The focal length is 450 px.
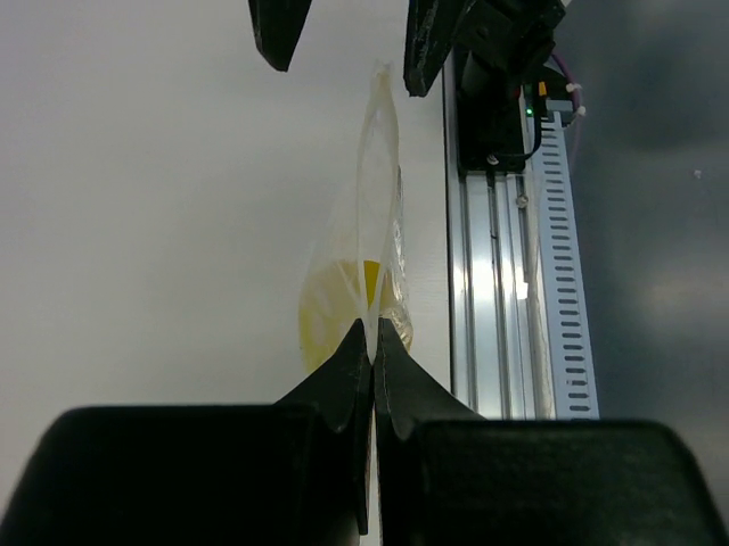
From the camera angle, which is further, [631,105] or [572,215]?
[631,105]

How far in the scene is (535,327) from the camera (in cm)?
42.0

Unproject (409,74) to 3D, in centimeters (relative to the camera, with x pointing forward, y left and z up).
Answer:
(12.0, -1.1, 5.4)

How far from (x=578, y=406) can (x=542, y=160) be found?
0.832 feet

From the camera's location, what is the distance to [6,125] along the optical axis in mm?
468

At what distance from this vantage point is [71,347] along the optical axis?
399 mm

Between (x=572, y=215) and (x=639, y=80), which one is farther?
(x=639, y=80)

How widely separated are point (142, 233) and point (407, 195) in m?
0.266

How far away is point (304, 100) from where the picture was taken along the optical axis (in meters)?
0.490

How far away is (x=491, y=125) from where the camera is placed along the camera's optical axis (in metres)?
0.470

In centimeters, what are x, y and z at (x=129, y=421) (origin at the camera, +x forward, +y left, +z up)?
(3.4, 1.9, -1.1)

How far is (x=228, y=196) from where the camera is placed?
1.477ft

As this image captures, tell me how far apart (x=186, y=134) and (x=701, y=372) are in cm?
56.3

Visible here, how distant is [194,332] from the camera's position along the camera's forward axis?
407mm

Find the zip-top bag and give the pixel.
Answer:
[376,193]

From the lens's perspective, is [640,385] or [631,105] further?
[631,105]

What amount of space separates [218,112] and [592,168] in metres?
0.410

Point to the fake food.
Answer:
(341, 298)

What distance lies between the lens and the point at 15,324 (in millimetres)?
404
